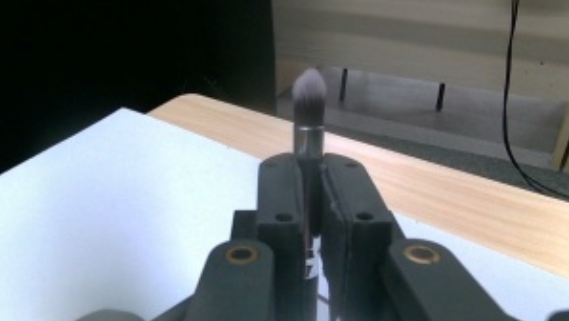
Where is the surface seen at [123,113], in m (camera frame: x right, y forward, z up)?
(-0.202, 0.513, 0.059)

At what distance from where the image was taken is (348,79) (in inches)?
80.26

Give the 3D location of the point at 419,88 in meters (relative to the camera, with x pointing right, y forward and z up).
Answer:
(0.602, 1.876, 0.321)

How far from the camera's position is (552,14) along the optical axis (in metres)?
1.10

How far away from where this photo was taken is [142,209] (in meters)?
0.36

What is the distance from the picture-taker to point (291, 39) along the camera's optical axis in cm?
162.7

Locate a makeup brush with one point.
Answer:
(308,111)

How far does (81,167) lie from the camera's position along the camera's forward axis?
42.6 centimetres

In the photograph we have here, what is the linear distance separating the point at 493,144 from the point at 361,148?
48.57 inches

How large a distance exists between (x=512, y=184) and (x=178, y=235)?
1263mm

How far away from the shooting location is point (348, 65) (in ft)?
5.07

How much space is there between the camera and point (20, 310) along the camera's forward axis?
0.28 m

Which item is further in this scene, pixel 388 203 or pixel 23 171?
pixel 23 171

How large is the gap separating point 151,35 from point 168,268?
3.500ft

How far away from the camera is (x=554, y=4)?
1.09 meters

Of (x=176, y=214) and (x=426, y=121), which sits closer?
(x=176, y=214)

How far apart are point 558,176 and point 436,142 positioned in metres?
0.39

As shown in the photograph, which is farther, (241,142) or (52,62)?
(52,62)
